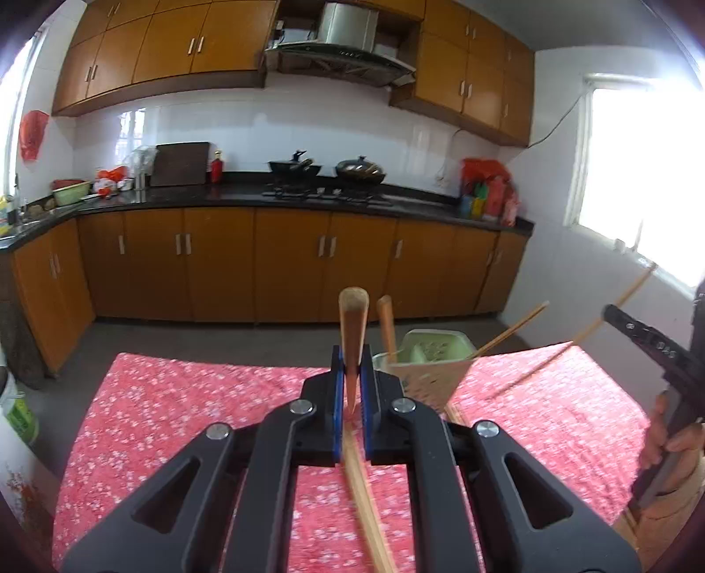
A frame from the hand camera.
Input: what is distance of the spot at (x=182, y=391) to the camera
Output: That's 34.6 cm.
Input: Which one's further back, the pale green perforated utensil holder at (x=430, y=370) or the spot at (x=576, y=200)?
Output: The spot at (x=576, y=200) is deeper.
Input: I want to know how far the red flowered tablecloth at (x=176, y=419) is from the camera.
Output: I'd say 29.8 cm.
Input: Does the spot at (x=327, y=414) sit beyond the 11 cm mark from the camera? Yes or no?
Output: no
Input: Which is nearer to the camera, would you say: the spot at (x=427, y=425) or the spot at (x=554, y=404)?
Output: That would be the spot at (x=427, y=425).
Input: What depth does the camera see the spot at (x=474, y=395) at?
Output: Approximately 44.9 cm.
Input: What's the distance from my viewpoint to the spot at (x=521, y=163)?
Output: The camera is 173.8 cm from the spot at (x=521, y=163).
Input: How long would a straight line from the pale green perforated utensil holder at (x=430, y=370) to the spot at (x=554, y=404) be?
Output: Approximately 39.1 cm.
